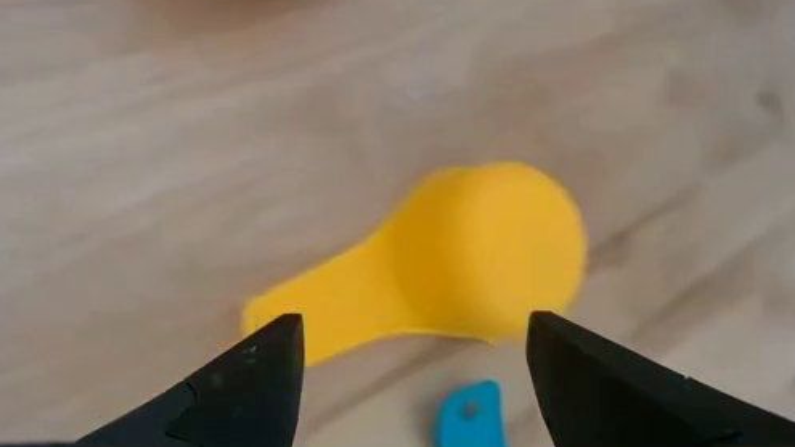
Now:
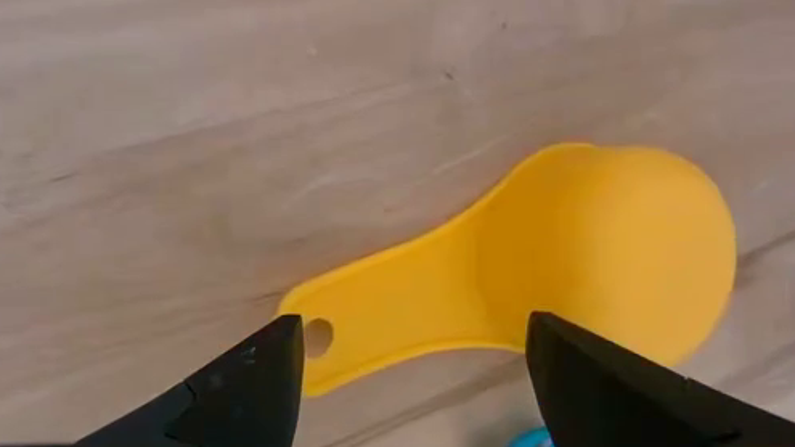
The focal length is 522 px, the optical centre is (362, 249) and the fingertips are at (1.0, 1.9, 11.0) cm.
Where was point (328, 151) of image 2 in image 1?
[266, 197]
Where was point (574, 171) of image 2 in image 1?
[448, 186]
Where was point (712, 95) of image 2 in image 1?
[556, 120]
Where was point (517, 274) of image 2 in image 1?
[427, 272]
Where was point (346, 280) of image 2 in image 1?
[293, 290]
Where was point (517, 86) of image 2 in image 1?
[405, 132]
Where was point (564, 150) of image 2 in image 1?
[445, 174]
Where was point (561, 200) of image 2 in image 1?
[441, 207]
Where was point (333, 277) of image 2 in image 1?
[283, 289]
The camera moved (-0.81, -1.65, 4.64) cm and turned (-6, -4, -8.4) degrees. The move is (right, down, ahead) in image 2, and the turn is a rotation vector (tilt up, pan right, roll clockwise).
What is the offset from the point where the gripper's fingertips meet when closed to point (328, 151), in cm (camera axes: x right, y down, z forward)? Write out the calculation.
In image 1: (266, 197)
Lens distortion: small
Without the rotation = (266, 197) rotated by (6, 4, 8.4) degrees = (315, 131)
Disparity in y = 131 - 151 = -20 px
Pixels from centre = 131 - 249 = -118 px
Depth = (focal length * move down - pixels from centre * move ahead) / disparity = (522 * (-1.65) - (-118) * 4.64) / (-20) = (-861.3 - (-547.52)) / (-20) = -313.78 / (-20) = 15.7 cm
Right of the camera = (x - centre x) * depth / focal length = (328 - 362) * 15.7 / 522 = -1.0 cm
Down from the camera = (y - centre y) * depth / focal length = (151 - 249) * 15.7 / 522 = -2.9 cm
From the fingertips = (right, down, depth) - fingertips = (-1.0, -2.9, 15.7) - (1.0, 1.9, 11.0) = (-2.0, -4.8, 4.7) cm
Between the fingers? no
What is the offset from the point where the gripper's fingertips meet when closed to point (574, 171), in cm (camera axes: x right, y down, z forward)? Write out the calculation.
In image 1: (448, 186)
Lens distortion: small
Without the rotation = (448, 186) rotated by (6, 4, 8.4) degrees = (500, 145)
Disparity in x = 500 - 574 = -74 px
Pixels from centre = 500 - 362 = 138 px
Depth = (focal length * move right - pixels from centre * move ahead) / disparity = (522 * (-0.81) - 138 * 4.64) / (-74) = (-422.82 - 640.32) / (-74) = -1063.14 / (-74) = 14.4 cm
Right of the camera = (x - centre x) * depth / focal length = (574 - 362) * 14.4 / 522 = 5.8 cm
Down from the camera = (y - centre y) * depth / focal length = (171 - 249) * 14.4 / 522 = -2.2 cm
From the fingertips = (right, down, depth) - fingertips = (5.8, -2.2, 14.4) - (1.0, 1.9, 11.0) = (4.8, -4.1, 3.4) cm
Between the fingers? no
